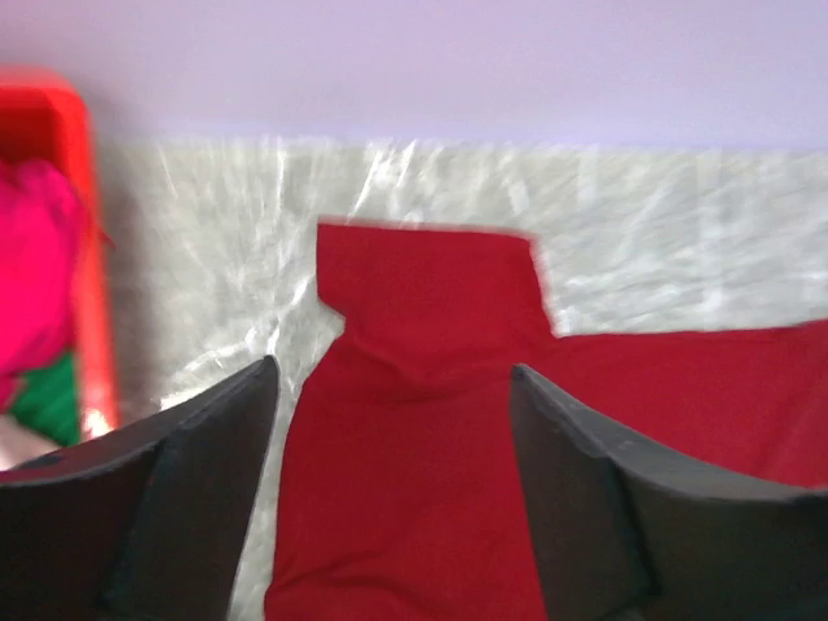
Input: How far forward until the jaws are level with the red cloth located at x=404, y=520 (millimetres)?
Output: 33 millimetres.
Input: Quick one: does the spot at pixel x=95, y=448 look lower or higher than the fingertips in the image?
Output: Lower.
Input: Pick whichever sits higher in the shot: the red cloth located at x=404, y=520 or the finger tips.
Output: The finger tips.
